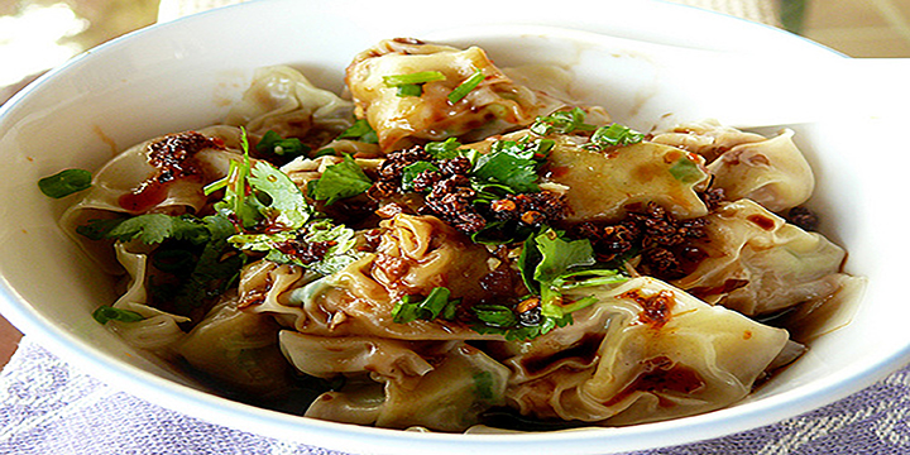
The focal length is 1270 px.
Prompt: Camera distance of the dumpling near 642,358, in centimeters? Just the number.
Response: 22.7

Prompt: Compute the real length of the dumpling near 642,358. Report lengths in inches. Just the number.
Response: 2.0

